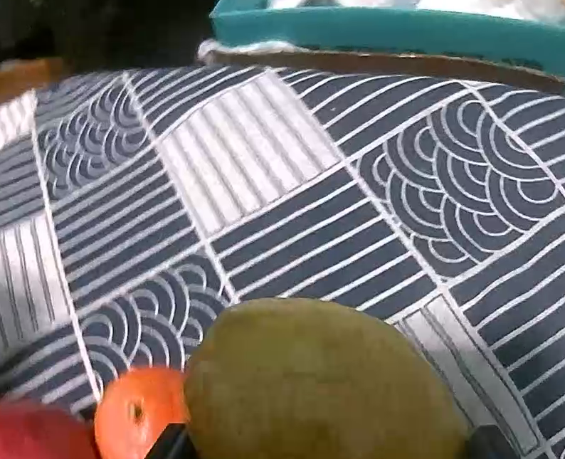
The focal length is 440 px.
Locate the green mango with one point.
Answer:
(324, 420)

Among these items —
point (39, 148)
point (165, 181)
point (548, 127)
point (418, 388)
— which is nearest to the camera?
point (418, 388)

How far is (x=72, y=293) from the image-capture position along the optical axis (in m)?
0.20

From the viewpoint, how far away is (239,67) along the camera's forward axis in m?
0.24

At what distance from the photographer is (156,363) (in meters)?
0.17

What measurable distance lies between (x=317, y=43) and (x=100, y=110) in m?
0.20

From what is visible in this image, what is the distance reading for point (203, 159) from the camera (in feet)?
0.73

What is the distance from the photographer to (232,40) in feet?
1.29

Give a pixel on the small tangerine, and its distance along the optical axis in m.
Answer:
(136, 418), 0.119 m

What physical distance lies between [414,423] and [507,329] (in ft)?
0.26

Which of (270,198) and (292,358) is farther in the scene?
(270,198)

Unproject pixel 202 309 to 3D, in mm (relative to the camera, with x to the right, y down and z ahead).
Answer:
(-34, 33, 181)

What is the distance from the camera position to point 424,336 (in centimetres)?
15.5

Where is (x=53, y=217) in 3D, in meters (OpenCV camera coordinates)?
(-0.129, -0.012, 0.225)

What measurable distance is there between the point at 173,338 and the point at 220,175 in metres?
0.08

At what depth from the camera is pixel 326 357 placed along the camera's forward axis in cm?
9.6

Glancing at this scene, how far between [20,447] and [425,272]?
15.7 cm

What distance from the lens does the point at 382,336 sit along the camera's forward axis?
0.10 m

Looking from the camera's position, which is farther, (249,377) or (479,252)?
(479,252)
